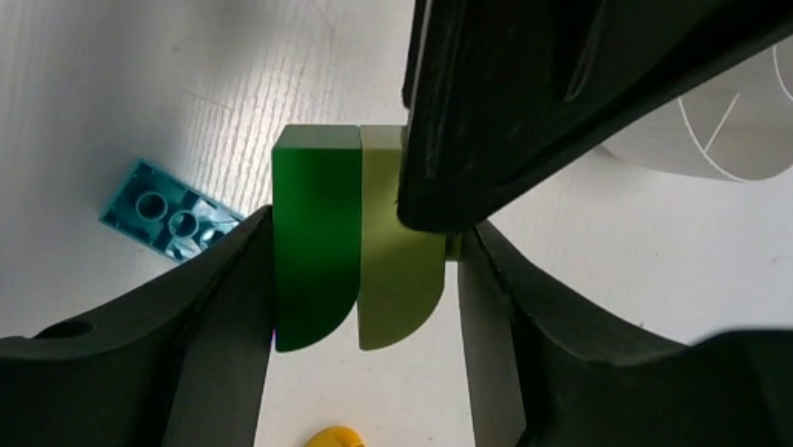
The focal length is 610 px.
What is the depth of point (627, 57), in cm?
9.1
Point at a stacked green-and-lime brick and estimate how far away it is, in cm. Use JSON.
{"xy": [351, 238], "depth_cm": 13.1}
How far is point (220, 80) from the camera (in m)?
0.294
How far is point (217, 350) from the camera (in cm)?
9.3
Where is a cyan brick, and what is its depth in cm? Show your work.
Location: (168, 213)
Edges: (153, 248), (189, 185)
Size in pixels = sqrt((189 - 153)**2 + (248 - 185)**2) = 73 px
Physical size ~ 3.1 cm
Distance from the camera = focal length * physical size / size in pixels = 610 * 3.1 / 73 = 25.9 cm
